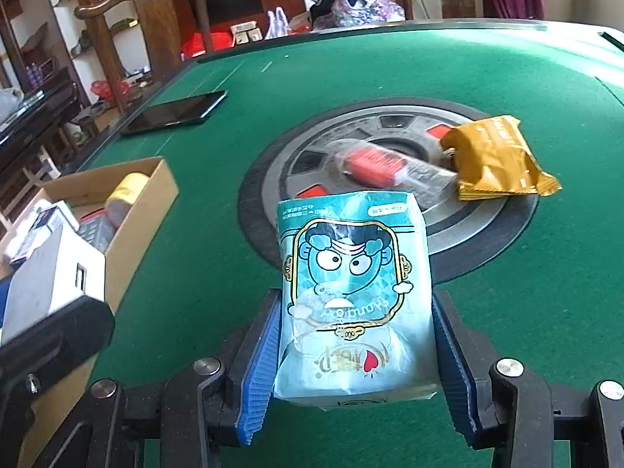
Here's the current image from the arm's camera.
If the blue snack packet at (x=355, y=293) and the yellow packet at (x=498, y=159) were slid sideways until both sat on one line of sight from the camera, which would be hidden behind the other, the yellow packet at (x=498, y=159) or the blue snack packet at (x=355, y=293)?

the yellow packet

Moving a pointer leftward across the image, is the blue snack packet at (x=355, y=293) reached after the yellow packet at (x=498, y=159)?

yes

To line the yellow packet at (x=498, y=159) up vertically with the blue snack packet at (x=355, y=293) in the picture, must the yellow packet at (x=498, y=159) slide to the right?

no

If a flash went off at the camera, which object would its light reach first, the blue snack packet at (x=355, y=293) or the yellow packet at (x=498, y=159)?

the blue snack packet

